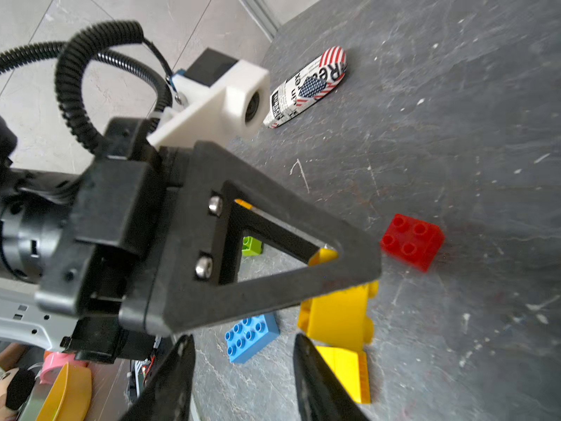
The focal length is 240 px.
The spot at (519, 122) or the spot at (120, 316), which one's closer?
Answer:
The spot at (120, 316).
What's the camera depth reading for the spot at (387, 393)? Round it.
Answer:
Around 18 cm.
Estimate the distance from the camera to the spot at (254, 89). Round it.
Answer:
Around 12 cm.
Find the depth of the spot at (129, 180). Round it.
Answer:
Around 7 cm.
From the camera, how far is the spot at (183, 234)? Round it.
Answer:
Around 7 cm.
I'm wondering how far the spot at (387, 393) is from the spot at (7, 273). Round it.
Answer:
Around 24 cm.
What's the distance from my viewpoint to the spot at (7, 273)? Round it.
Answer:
Around 9 cm.
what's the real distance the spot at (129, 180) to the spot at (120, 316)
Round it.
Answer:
Around 4 cm.
